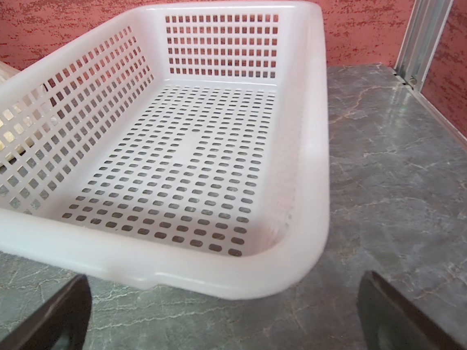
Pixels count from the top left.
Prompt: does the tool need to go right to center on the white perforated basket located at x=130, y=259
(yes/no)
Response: no

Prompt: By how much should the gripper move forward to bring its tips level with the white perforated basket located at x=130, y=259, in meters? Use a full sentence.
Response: The fingertips would draw level with the white perforated basket located at x=130, y=259 after a forward move of 0.016 m.

